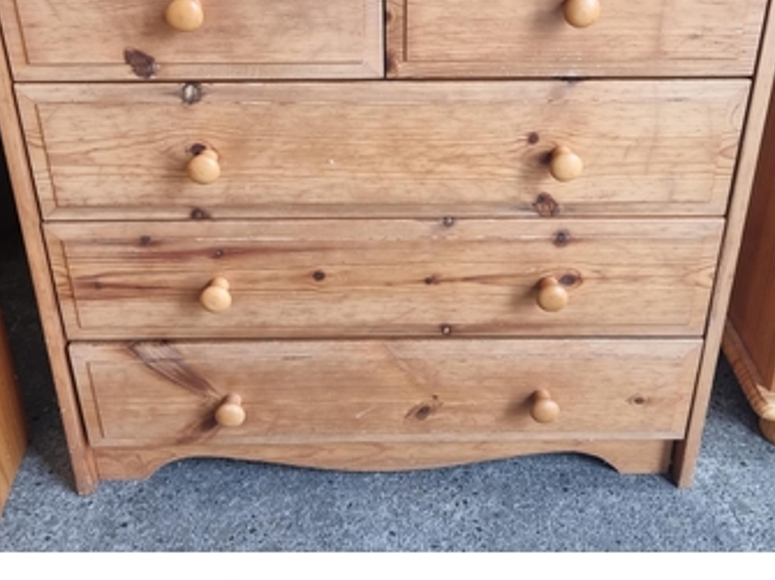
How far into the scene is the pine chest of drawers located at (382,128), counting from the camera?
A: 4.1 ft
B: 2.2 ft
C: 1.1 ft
A
